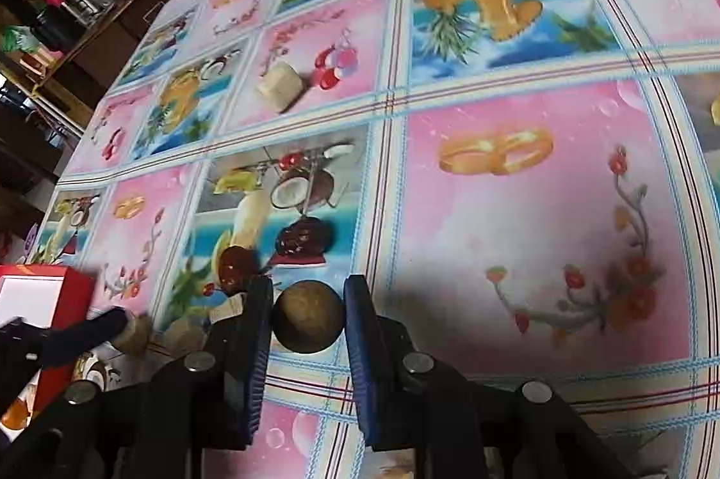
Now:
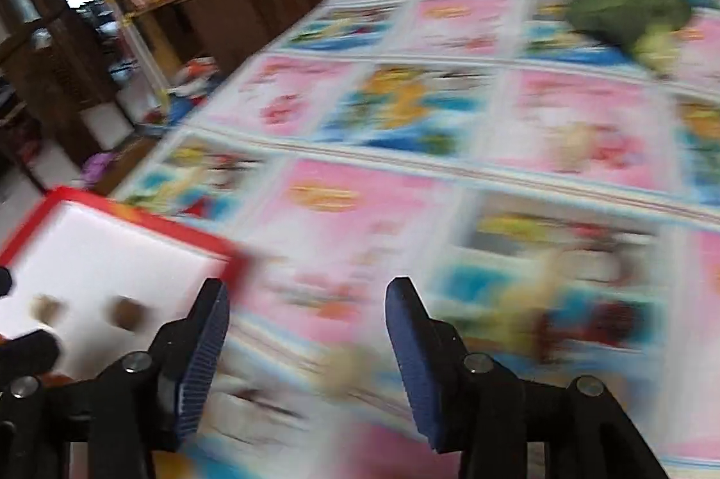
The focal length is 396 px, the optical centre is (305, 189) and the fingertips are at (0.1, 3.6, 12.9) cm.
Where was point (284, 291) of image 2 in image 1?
[108, 288]
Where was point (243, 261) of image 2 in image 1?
[92, 276]
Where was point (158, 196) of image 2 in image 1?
[47, 247]
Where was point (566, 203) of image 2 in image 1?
[277, 142]
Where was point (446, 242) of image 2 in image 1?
[190, 213]
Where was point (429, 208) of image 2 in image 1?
[183, 189]
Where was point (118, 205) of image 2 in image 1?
[25, 266]
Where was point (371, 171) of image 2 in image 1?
[155, 174]
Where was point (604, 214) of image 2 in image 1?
[309, 138]
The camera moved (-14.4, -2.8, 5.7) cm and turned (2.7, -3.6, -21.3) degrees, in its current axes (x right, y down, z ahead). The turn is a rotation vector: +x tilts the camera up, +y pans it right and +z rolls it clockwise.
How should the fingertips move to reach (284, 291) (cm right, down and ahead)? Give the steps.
In image 1: (108, 288)
Lens distortion: too large to triangulate
Estimated depth ≈ 22.7 cm
Right of the camera ≈ -1.2 cm
Down from the camera ≈ 6.0 cm
From the fingertips = (right, down, depth) - fingertips = (-1.2, 6.0, 22.7) - (0.1, 3.6, 12.9) = (-1.3, 2.4, 9.8) cm
If I closed now, would that point be between the fingertips? no
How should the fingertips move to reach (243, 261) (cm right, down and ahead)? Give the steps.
In image 1: (92, 276)
Lens distortion: too large to triangulate
Estimated depth ≈ 23.8 cm
Right of the camera = (x - centre x) × depth / focal length = (243 - 305) × 23.8 / 396 = -3.7 cm
Down from the camera = (y - centre y) × depth / focal length = (261 - 189) × 23.8 / 396 = 4.3 cm
From the fingertips = (right, down, depth) - fingertips = (-3.7, 4.3, 23.8) - (0.1, 3.6, 12.9) = (-3.8, 0.7, 10.9) cm
If I closed now, would that point be between the fingertips? no
